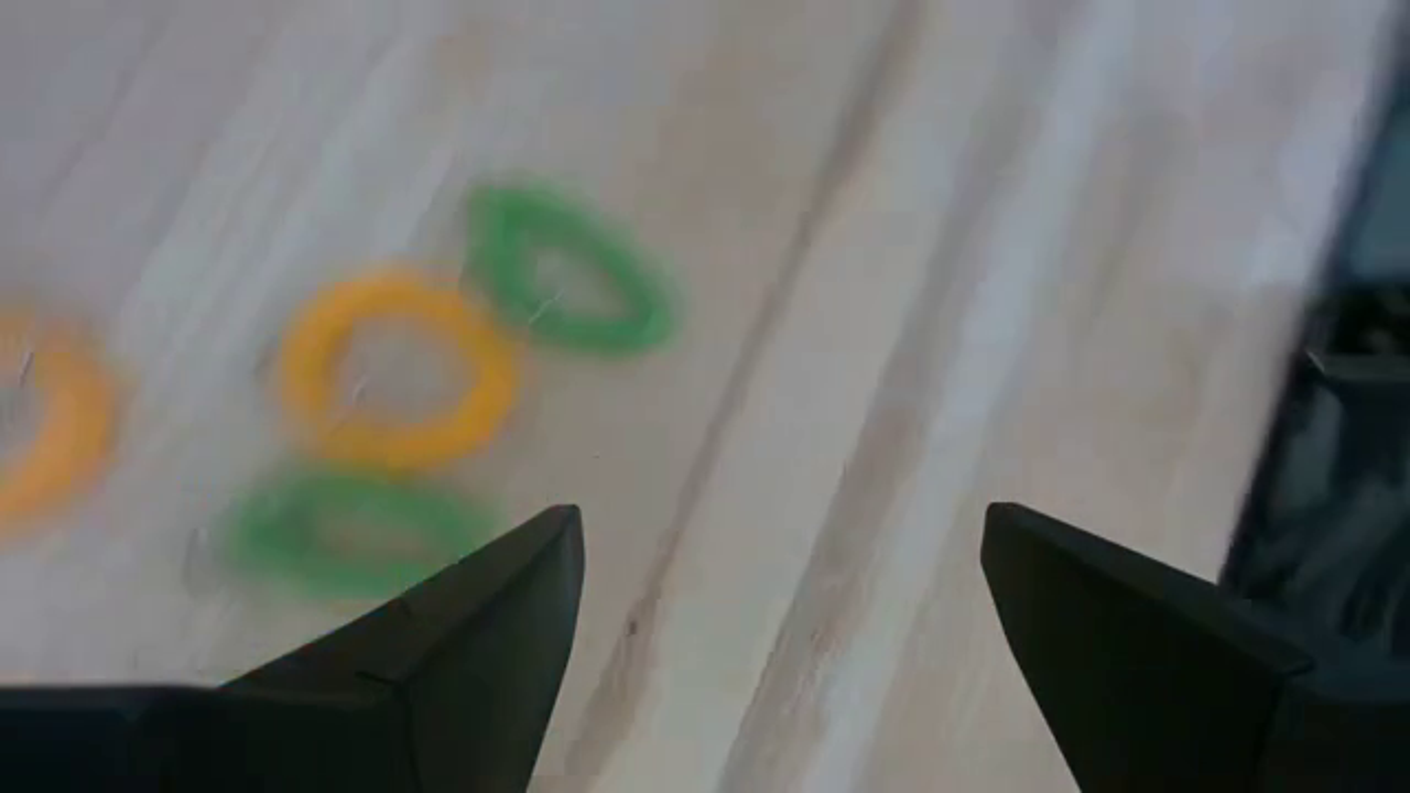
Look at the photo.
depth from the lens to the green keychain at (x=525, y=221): 183 mm.
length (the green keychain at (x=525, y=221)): 59 mm.
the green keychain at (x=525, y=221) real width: 36 mm.
